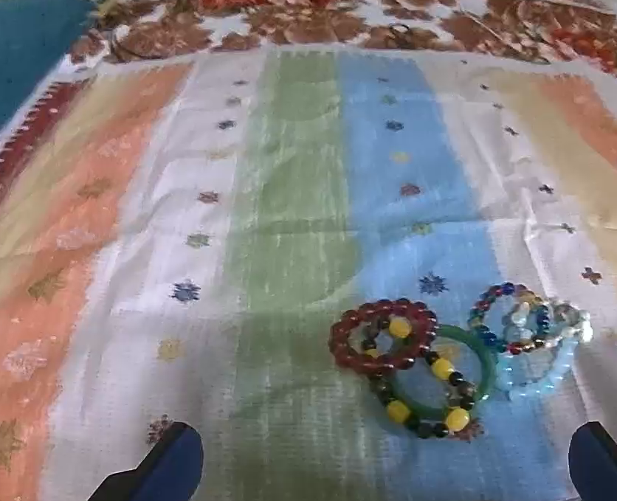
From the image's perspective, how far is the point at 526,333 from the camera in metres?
0.290

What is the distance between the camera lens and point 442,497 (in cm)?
22.2

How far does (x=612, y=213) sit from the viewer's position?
38.8 cm

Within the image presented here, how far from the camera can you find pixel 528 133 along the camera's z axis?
0.495 meters

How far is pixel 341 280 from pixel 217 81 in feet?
1.283

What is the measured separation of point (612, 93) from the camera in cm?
61.1

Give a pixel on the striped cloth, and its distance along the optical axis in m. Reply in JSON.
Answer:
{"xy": [81, 274], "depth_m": 0.353}

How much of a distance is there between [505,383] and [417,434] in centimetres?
7.2

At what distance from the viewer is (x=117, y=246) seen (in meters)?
0.375

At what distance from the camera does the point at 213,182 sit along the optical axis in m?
0.434

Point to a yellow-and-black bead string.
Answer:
(437, 392)

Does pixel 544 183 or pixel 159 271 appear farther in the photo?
pixel 544 183

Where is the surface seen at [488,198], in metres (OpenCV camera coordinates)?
(0.168, -0.052, 0.403)

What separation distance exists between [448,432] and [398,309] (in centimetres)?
9.9

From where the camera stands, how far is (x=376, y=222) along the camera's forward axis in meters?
0.389

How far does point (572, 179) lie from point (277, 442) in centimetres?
40.1

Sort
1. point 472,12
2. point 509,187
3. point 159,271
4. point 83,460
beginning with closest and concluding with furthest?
1. point 83,460
2. point 159,271
3. point 509,187
4. point 472,12

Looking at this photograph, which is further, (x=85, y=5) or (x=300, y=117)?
(x=85, y=5)

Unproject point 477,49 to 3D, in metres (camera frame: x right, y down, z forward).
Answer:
(0.276, -0.357, 0.692)
